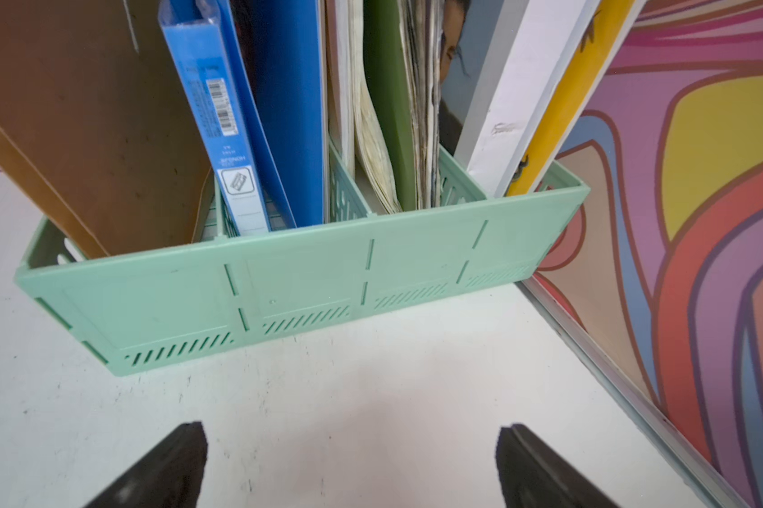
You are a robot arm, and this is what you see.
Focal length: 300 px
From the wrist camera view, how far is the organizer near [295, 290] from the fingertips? 10.7 cm
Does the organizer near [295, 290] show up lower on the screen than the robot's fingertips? no
